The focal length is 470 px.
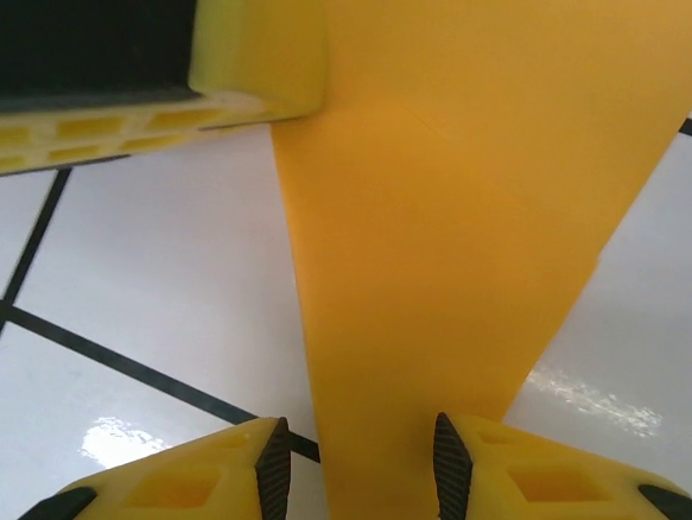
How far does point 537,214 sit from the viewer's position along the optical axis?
0.351ft

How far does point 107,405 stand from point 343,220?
0.073 meters

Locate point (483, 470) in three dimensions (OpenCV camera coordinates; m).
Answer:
(0.020, 0.030, 0.066)

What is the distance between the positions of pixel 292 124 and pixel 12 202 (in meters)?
0.076

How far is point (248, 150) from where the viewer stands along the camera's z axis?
0.379 ft

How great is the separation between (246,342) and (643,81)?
0.361 feet

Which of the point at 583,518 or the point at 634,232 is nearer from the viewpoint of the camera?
the point at 583,518

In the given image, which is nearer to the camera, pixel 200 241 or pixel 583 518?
pixel 583 518

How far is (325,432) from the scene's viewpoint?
10.7 centimetres

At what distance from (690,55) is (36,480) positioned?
184 mm

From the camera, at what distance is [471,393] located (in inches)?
4.13

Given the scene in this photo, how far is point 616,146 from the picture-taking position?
0.106 metres

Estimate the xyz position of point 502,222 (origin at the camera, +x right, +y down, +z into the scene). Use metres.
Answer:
(0.036, -0.009, 0.107)

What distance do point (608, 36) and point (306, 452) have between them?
0.119 m

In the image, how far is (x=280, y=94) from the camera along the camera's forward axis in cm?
7.2

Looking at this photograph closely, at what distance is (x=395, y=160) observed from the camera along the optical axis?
11.1cm

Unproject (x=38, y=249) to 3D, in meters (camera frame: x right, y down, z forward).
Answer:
(-0.078, -0.003, 0.119)

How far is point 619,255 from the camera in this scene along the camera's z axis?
10.4 cm

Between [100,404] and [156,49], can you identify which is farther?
[100,404]

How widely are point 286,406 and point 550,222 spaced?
7.4 centimetres

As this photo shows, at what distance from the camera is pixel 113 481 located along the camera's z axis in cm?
6.6
